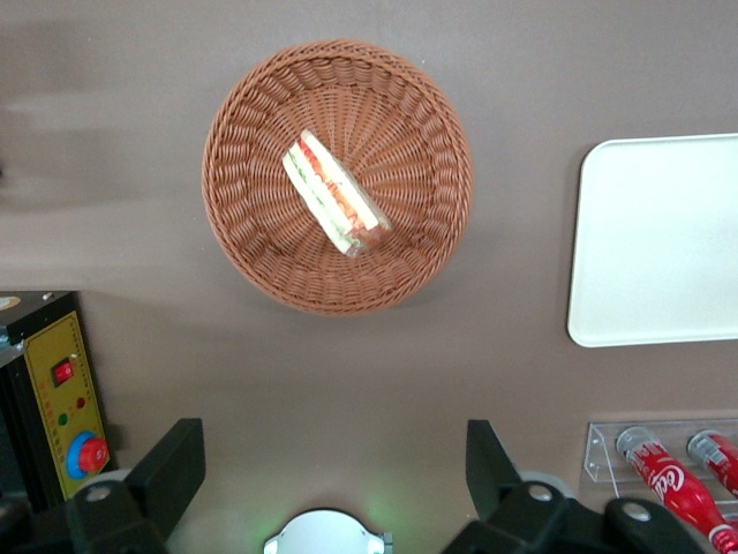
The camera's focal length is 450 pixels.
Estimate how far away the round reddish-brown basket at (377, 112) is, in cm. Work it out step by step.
Physical span ≈ 29.0 cm
Edge pixels: (241, 80), (434, 274)
Span in the image = sqrt((434 - 241)^2 + (274 - 80)^2) = 274 px
Depth = focal length * physical span / span in the image = 450 * 29.0 / 274 = 47.6 cm
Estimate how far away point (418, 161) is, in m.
0.52
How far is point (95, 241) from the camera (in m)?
0.56
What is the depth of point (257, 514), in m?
0.69
